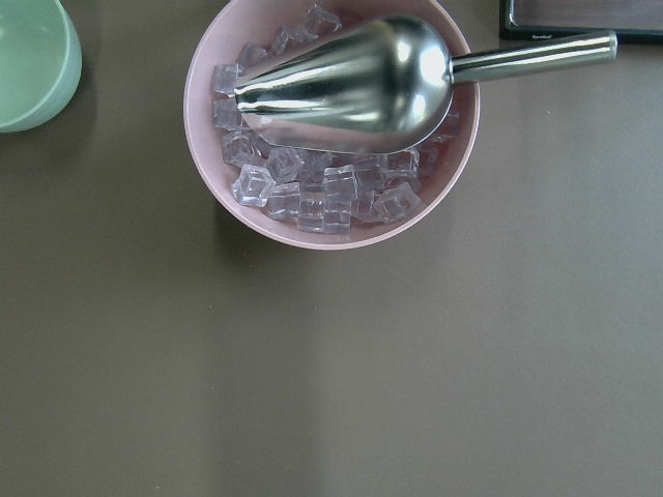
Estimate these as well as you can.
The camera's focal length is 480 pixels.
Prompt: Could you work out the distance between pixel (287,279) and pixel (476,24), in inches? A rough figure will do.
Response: Roughly 11 in

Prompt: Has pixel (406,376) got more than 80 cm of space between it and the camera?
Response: No

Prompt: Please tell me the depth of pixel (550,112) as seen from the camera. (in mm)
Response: Roughly 407 mm

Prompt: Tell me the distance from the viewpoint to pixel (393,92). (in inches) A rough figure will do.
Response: Roughly 12 in

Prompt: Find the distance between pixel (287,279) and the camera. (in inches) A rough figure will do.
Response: Roughly 16 in

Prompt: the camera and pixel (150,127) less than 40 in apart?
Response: Yes

